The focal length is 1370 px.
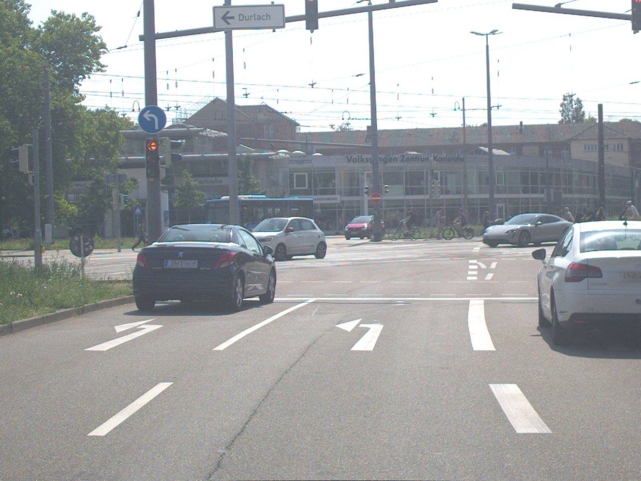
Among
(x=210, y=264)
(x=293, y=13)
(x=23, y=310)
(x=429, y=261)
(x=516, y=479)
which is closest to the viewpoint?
(x=516, y=479)

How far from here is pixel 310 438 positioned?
9.34 metres

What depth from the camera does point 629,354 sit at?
49.6 feet

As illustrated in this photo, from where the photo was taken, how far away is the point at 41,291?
20.4 metres

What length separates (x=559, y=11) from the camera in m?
28.9

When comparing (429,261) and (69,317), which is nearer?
(69,317)

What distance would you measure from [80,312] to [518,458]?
12.4 metres

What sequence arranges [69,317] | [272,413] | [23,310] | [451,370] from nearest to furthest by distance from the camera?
[272,413], [451,370], [23,310], [69,317]

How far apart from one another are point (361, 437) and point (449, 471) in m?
1.41

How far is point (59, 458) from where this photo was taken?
28.4ft

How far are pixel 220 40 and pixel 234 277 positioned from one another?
859 cm

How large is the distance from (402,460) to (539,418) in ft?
7.02

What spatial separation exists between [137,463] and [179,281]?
42.6 feet

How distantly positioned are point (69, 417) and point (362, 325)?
29.4 feet

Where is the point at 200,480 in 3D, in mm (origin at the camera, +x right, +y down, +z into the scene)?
(-696, 1384, 7981)

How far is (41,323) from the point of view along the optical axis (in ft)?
60.1

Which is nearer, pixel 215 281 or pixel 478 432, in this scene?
pixel 478 432

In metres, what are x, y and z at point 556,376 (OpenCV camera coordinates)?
(2.26, 1.29, 13.18)

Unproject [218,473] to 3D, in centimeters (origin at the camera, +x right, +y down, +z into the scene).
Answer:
(-59, 135, 804)

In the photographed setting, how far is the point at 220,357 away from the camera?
14719mm

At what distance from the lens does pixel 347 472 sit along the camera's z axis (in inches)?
323

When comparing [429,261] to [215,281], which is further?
[429,261]

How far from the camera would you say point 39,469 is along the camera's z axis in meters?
8.22
